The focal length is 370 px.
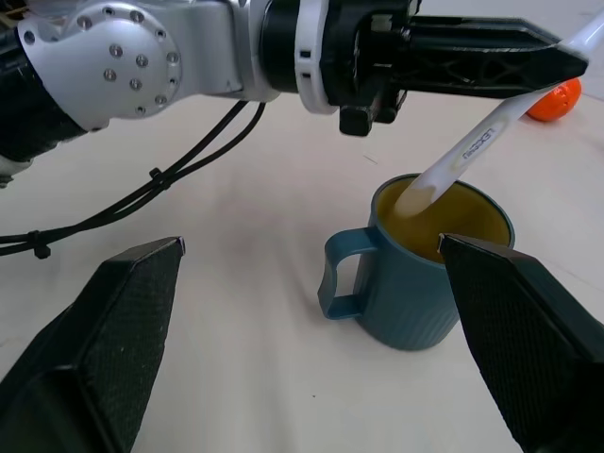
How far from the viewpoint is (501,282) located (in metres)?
0.073

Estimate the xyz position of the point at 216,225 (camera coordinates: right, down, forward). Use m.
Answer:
(-0.068, -0.001, 0.314)

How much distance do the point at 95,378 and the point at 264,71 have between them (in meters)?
0.148

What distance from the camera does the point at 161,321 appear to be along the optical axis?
3.36 inches

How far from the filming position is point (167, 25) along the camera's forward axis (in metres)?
0.157

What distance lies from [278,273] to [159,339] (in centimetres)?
19.7

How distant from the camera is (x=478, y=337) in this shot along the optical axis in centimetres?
8.2

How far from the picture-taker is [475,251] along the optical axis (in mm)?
84

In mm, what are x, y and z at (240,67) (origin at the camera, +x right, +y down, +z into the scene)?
(-26, -74, 171)

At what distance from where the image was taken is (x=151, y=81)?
0.165 metres

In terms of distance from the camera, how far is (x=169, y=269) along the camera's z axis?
9.2 centimetres

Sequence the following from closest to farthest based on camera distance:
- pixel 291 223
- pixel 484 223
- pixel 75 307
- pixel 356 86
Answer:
pixel 75 307
pixel 356 86
pixel 484 223
pixel 291 223

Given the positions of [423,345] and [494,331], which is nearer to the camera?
[494,331]

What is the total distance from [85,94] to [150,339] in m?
0.138

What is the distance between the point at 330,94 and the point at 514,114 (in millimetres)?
77

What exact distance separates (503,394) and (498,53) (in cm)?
12.0

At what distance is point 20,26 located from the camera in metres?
0.156

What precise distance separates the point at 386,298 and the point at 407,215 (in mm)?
50

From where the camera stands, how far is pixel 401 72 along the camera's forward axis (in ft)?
0.505

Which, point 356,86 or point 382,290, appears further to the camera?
point 382,290

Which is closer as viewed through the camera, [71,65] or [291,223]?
[71,65]

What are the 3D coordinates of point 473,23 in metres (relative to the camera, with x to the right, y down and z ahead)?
(0.067, -0.077, 0.139)

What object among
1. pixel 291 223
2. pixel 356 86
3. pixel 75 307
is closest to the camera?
pixel 75 307
